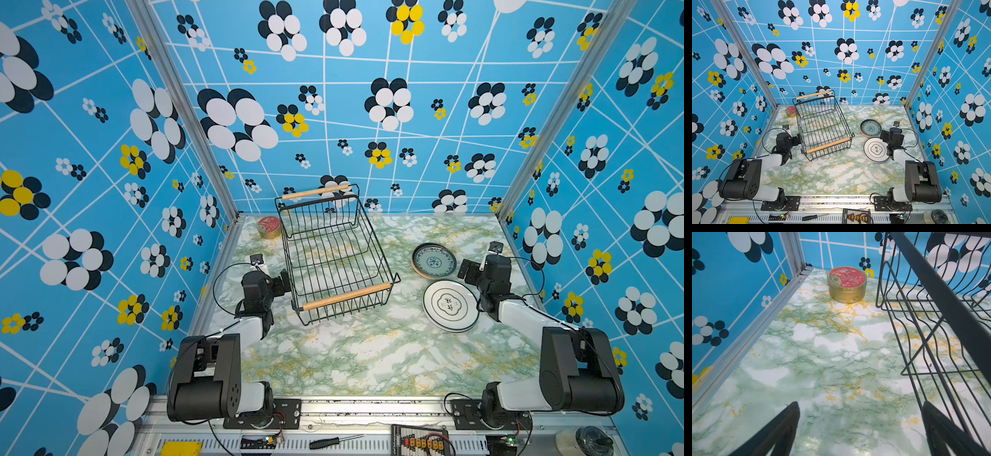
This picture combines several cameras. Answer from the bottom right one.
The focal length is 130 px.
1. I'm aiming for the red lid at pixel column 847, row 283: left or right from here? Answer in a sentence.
With the gripper as reference, the red lid at pixel column 847, row 283 sits to the left.
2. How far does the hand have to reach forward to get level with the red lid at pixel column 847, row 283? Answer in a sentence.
Along where the gripper points, the separation between its tips and the red lid at pixel column 847, row 283 is 24.9 cm.
